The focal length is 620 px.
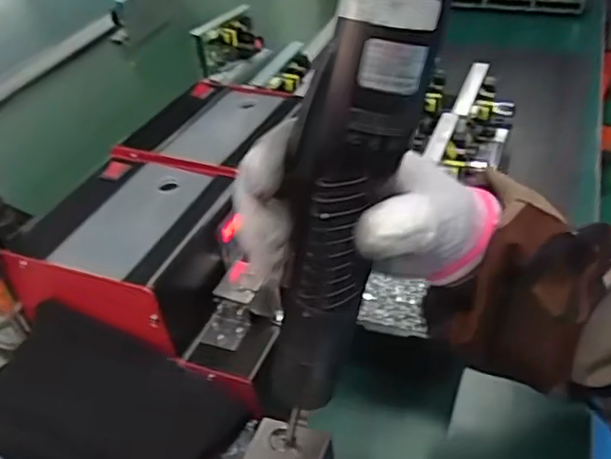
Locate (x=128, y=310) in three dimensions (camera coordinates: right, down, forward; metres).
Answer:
(-0.113, 0.052, 0.395)

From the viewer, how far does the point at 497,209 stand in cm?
31.1

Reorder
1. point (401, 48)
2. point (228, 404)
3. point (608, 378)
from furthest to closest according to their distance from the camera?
point (228, 404) > point (608, 378) > point (401, 48)

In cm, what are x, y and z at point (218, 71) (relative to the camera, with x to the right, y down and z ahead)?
(-13.3, -24.2, 96.7)

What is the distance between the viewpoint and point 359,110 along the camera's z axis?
0.733 feet

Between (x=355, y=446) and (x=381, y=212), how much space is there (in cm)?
26.8

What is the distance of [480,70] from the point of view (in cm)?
68.6

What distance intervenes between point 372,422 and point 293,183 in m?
0.28

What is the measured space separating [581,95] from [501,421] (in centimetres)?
84.2

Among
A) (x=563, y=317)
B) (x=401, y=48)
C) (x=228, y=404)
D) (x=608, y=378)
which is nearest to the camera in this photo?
(x=401, y=48)

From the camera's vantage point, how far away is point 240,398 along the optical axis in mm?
395

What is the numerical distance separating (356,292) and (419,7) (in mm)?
117

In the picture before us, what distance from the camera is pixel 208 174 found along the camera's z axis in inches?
18.33

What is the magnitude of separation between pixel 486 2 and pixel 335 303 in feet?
2.85

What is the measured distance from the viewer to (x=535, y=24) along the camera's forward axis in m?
0.95

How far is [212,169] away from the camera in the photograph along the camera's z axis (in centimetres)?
46.8

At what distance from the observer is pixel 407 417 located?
473 mm

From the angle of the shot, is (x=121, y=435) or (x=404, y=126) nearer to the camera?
(x=404, y=126)

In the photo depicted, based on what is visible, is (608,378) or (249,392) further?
(249,392)

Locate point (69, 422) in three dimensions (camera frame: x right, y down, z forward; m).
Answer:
(-0.139, 0.114, 0.363)

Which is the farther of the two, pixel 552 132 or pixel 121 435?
pixel 552 132

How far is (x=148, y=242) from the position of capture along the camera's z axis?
0.42m

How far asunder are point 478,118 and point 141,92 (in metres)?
0.61
